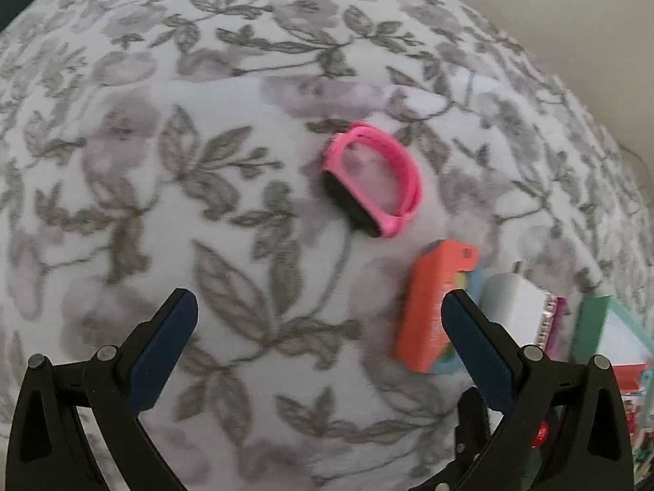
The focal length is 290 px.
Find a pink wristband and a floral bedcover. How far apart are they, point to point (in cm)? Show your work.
Pink wristband: pixel (343, 189), depth ~ 14.8 cm
Floral bedcover: pixel (131, 144), depth ~ 15.2 cm
Gap in the image plane ~ 13.4 cm
Depth gap = 15.2 - 14.8 = 0.4 cm
Straight-line distance = sqrt(gap in the image plane**2 + depth gap**2) = sqrt(13.4**2 + 0.4**2) = 13.4 cm
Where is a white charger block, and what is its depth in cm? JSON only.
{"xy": [511, 302], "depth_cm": 12.8}
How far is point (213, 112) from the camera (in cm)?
16.4
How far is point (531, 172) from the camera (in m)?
0.190
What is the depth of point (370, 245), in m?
0.155
